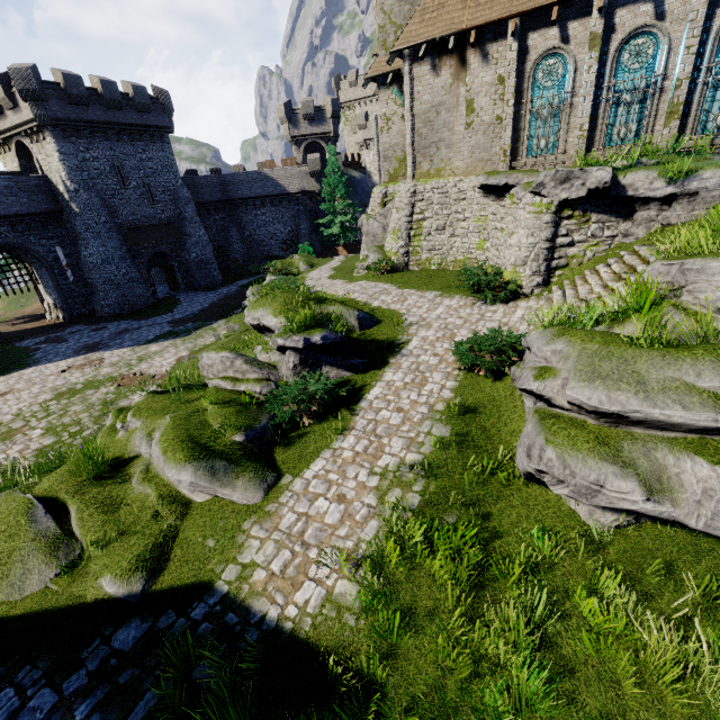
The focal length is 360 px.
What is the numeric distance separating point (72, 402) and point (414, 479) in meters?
16.6

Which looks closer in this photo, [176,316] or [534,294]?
[534,294]

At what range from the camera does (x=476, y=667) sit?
4309 millimetres

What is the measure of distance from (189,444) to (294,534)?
2824 millimetres

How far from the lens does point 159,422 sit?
8.41m

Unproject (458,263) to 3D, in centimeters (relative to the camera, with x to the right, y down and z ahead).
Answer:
(519, -507, 1897)

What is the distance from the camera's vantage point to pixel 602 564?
529cm

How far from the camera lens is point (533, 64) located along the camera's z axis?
15.3m

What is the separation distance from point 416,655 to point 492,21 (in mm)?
21153

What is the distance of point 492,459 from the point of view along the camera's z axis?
7.04 m

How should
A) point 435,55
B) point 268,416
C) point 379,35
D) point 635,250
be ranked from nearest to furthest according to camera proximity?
1. point 268,416
2. point 635,250
3. point 435,55
4. point 379,35

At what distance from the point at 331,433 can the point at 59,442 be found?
11.5 meters

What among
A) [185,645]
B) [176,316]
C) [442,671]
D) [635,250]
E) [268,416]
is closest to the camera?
[442,671]

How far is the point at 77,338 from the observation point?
2575 centimetres

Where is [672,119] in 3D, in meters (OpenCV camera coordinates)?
(11.94, -9.18, 13.77)

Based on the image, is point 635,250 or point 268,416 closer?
point 268,416

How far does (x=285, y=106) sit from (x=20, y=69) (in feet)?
76.8

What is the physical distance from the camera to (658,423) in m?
5.05

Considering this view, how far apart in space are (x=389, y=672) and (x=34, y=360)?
27392 millimetres

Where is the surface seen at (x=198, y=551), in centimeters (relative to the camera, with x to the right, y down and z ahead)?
(-273, 324, 608)

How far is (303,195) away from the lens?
40719 millimetres

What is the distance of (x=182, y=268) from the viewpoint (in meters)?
36.3

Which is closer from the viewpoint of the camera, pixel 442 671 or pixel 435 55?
pixel 442 671
